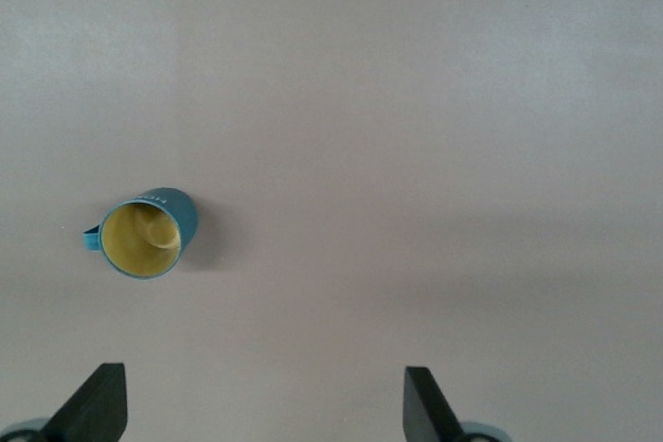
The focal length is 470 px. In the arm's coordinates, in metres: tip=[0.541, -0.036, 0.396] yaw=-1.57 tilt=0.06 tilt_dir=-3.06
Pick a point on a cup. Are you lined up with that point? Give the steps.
Cup: pixel (144, 233)
Going straight down, the gripper lands at: (286, 198)
Offset right in the image ≈ -0.165 m
Offset up in the image ≈ -0.040 m
Image right, in the arm's axes = (cos(yaw), sin(yaw)) = (cos(-1.57), sin(-1.57)) = (0.001, -1.000)
Image up, in the arm's axes = (-sin(yaw), cos(yaw)) = (1.000, 0.001)
Move = offset right · image right + offset up · image up = -0.165 · (0.001, -1.000) + (-0.040) · (1.000, 0.001) = (-0.040, 0.165) m
Target = tip + move = (0.541, -0.036) + (-0.040, 0.165) = (0.501, 0.129) m
Distance to move = √((-0.040)² + 0.165²) = 0.170 m
Lined up (within 0.02 m)? 0.170 ≥ 0.02, so no
